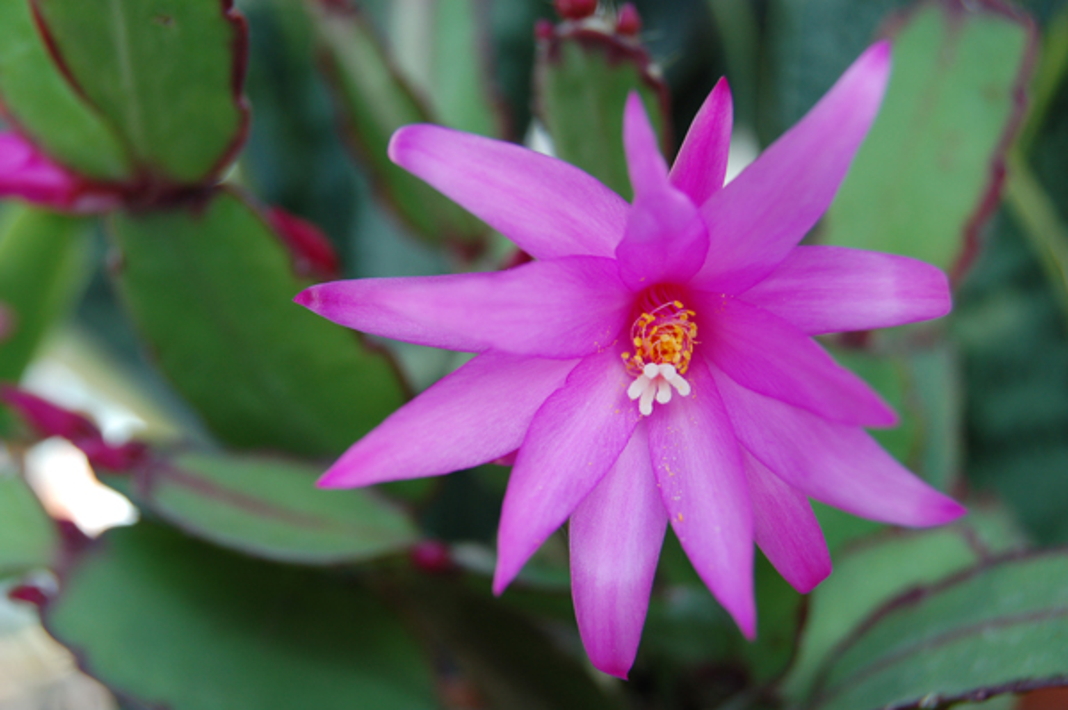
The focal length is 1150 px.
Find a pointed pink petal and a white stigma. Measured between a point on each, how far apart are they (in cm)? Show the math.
Pointed pink petal: at (486, 306), depth ≈ 7.0 cm
White stigma: at (655, 387), depth ≈ 8.2 cm
Gap in the image plane ≈ 1.3 cm
Depth gap = 8.2 − 7.0 = 1.2 cm
Total distance = √(gap in the image plane² + depth gap²) = √(1.3² + 1.2²) = 1.8 cm
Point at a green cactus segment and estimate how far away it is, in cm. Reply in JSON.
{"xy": [271, 508], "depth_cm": 10.2}
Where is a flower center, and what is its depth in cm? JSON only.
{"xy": [659, 351], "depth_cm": 8.2}
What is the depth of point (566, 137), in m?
0.102
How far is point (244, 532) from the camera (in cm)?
9.8
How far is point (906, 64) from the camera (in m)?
0.119
